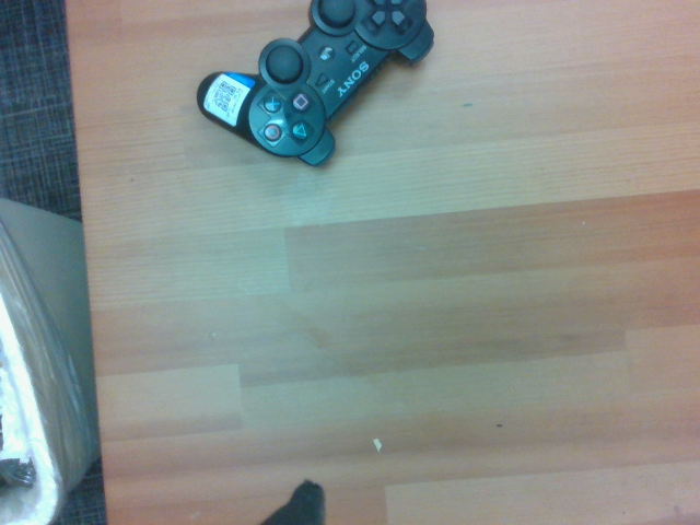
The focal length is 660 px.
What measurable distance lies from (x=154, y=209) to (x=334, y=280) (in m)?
0.130

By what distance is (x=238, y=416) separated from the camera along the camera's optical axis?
0.444m

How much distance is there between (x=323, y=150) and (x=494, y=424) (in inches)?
8.41

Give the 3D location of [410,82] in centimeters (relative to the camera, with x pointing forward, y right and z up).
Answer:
(45.0, 4.0, 11.8)

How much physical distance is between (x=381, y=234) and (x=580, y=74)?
17.2 centimetres

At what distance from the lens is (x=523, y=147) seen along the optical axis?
44.7 cm

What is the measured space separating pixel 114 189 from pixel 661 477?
41.0 centimetres

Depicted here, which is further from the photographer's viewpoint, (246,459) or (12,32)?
(12,32)

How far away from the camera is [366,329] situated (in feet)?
1.461

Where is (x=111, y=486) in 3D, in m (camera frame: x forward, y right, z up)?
(0.443, -0.159, -0.153)

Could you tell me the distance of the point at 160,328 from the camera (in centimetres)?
44.7

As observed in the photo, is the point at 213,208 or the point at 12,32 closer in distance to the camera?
the point at 213,208

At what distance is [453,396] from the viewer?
443 millimetres

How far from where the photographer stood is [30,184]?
87.8 cm

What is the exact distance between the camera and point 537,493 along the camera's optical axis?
440 mm

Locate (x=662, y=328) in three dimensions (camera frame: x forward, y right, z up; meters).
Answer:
(0.441, 0.205, -0.048)

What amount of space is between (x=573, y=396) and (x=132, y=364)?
0.294 metres

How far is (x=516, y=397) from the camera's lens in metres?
0.442

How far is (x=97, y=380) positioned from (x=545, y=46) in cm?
37.5

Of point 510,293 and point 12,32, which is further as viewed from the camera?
point 12,32

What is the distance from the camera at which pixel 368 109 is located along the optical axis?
0.450 metres
